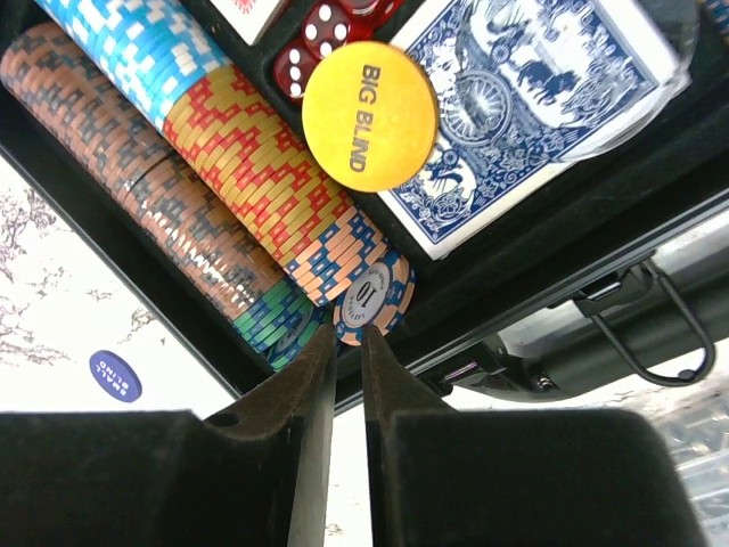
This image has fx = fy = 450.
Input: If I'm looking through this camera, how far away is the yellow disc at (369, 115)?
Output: 14.6cm, roughly.
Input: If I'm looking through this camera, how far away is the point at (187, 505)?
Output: 3.6cm, roughly.
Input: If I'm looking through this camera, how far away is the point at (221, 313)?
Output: 20.7cm, roughly.
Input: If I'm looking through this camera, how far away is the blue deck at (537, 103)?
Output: 12.7cm, roughly.
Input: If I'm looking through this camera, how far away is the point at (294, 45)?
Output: 15.2cm, roughly.
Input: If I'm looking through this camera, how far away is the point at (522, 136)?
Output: 13.2cm, roughly.
